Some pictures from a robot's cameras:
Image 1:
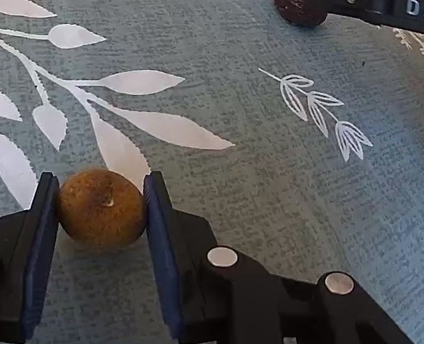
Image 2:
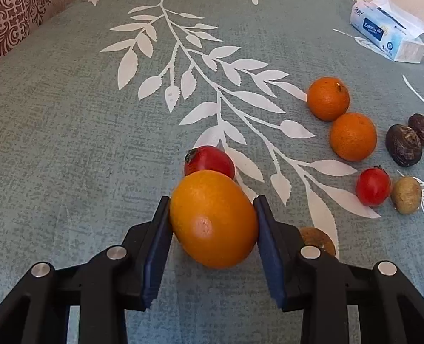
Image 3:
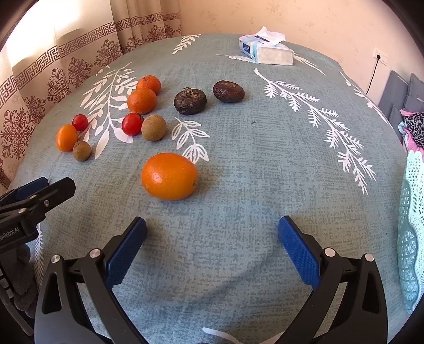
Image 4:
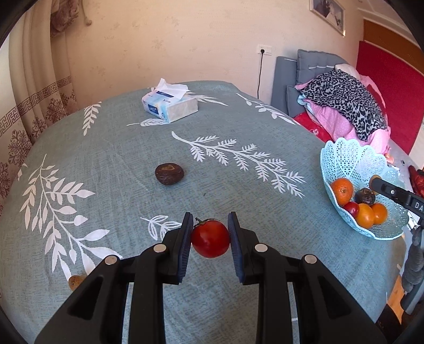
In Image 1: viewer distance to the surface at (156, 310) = 12.7 cm.
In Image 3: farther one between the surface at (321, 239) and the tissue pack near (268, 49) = The tissue pack near (268, 49).
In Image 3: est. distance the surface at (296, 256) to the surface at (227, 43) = 51.2 cm.
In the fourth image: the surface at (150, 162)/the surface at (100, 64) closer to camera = The surface at (150, 162).
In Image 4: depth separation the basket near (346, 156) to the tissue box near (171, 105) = 8.4 cm.
